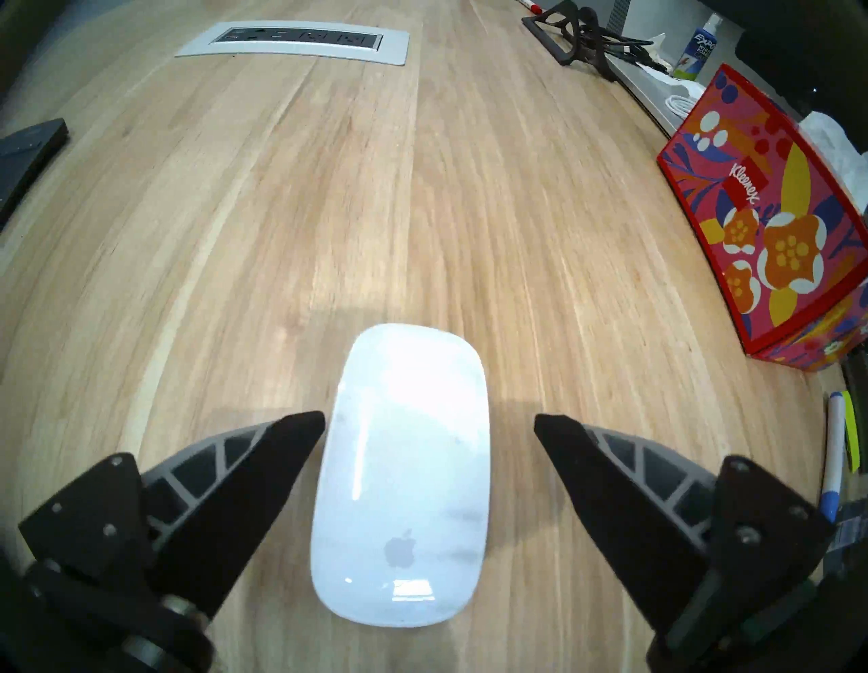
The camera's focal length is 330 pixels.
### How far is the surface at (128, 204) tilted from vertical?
90 deg

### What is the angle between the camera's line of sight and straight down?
30 deg

